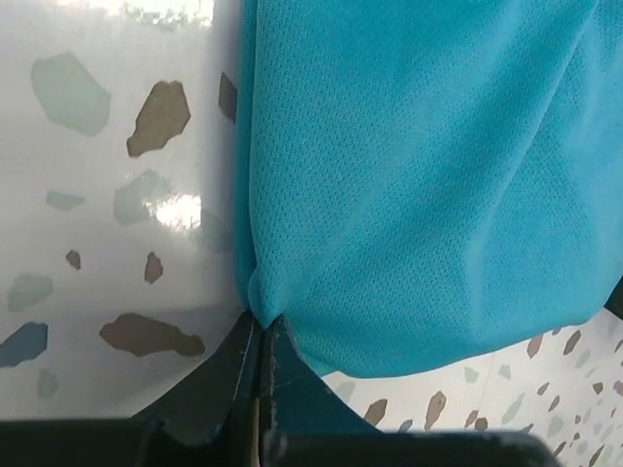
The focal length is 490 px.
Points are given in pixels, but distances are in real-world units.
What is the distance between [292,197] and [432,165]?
1.93 inches

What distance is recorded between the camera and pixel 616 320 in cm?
30.0

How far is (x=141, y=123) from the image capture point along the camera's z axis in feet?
0.375

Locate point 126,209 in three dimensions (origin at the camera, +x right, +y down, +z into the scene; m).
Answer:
(-0.046, -0.006, 0.119)

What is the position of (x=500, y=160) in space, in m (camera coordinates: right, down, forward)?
(0.060, -0.023, 0.158)

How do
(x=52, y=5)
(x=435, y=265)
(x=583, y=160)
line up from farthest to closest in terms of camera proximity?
(x=583, y=160), (x=435, y=265), (x=52, y=5)

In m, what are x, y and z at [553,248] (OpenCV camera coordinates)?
(0.096, 0.006, 0.195)

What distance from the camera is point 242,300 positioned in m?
0.146

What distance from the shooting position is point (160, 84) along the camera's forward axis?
0.374ft

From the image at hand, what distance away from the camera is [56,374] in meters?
0.122

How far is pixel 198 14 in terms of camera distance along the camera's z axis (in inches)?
4.48

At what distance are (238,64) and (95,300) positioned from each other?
0.231ft

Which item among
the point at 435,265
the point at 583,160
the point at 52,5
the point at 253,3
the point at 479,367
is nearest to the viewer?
the point at 52,5

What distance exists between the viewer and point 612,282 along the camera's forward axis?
23.3cm

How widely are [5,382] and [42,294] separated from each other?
0.025 meters

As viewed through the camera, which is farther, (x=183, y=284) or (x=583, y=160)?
(x=583, y=160)

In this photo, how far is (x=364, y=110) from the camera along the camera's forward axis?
0.135m

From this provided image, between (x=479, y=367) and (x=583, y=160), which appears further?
(x=479, y=367)

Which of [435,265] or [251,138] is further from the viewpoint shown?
[435,265]

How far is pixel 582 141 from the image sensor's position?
188 mm

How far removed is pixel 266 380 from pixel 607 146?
0.586 feet

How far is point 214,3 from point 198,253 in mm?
64

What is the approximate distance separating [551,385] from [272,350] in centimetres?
23.4
